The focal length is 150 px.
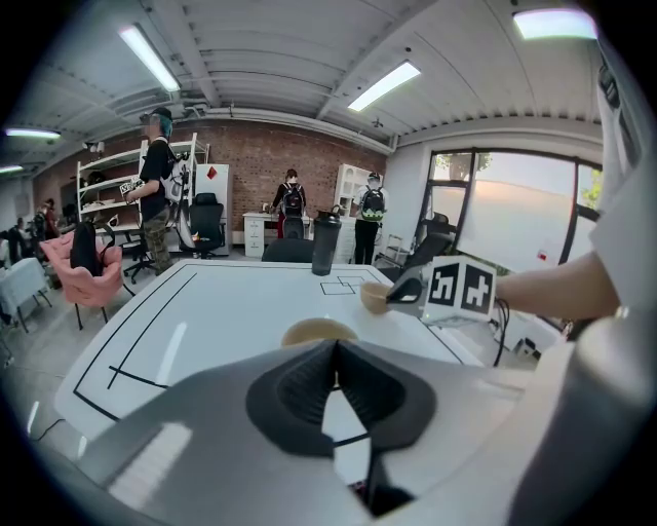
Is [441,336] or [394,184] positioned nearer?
[441,336]

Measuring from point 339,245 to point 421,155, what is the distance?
8.477 feet

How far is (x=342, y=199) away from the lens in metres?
3.355

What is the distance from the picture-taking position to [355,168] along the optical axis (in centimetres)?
305.9

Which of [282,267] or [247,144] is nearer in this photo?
[282,267]

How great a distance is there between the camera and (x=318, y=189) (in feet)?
10.557

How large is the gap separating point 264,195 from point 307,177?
38.50 inches

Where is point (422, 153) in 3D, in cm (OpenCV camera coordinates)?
(183.6, -221.9, 256.8)

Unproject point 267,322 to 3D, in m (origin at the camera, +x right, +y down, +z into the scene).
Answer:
(-0.138, 0.128, 0.297)

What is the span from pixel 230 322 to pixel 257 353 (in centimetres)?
10.3

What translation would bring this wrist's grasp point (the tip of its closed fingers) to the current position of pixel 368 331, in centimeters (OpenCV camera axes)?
(6.6, 9.8, 20.1)

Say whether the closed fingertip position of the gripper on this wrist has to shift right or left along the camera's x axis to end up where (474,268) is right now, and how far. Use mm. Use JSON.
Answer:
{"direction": "right", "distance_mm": 146}

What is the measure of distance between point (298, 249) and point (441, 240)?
1163mm

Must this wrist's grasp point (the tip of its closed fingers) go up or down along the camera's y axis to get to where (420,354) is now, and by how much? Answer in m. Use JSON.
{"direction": "down", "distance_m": 0.133}

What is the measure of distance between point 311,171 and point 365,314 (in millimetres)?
3384

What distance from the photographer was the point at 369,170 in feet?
11.342

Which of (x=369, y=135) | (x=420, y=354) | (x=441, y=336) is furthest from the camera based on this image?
(x=369, y=135)

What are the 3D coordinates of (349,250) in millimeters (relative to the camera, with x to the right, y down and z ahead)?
(347, -231, 3321)

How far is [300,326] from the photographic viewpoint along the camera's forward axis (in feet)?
0.752

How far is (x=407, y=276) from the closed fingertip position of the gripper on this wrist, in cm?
22.3

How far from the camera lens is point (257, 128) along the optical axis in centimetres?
229.0

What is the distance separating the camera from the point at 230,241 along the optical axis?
102.24 inches

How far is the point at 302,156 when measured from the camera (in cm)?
282.9

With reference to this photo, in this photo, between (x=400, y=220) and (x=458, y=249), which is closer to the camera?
(x=458, y=249)

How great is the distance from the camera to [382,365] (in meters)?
0.066

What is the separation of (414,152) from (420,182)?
0.734m

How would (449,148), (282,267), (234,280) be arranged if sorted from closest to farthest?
1. (234,280)
2. (282,267)
3. (449,148)
